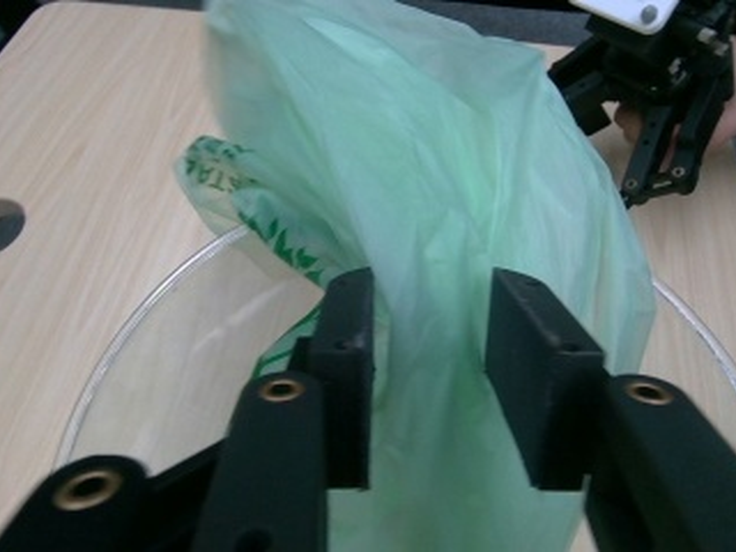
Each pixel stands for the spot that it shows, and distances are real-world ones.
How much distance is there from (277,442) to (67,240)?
34.0cm

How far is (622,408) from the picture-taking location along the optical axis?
0.07 meters

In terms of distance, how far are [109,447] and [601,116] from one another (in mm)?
342

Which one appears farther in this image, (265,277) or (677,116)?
(265,277)

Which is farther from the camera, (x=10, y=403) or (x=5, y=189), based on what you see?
(x=5, y=189)

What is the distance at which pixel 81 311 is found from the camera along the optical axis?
0.31 m

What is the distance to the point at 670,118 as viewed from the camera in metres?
0.26

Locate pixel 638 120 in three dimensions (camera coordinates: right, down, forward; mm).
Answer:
(159, -91, 285)

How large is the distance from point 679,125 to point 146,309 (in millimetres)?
324

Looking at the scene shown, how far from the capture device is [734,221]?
32.9 cm

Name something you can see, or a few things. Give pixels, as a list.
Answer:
- bag (442, 196)

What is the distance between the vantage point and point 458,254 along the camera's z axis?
12.6 cm

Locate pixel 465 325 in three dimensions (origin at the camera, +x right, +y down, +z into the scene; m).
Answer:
(0.024, 0.012, 0.123)

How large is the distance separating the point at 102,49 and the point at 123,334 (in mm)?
277

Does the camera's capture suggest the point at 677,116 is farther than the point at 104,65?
No

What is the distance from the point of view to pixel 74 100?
0.41 meters

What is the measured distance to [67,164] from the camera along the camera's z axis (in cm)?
37.2

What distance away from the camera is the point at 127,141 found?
1.252 ft
